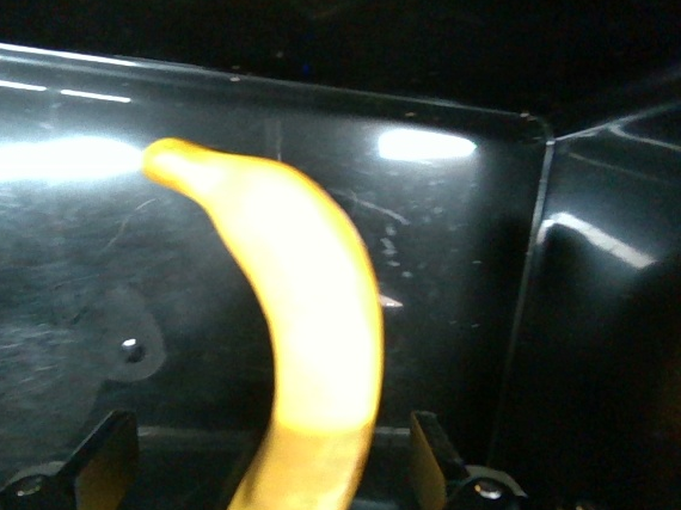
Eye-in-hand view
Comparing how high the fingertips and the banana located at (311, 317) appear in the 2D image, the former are lower.
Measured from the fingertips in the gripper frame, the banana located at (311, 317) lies 1.3 cm to the right, 4.9 cm up and 2.5 cm back.
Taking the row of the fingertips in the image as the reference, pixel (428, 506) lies below it.
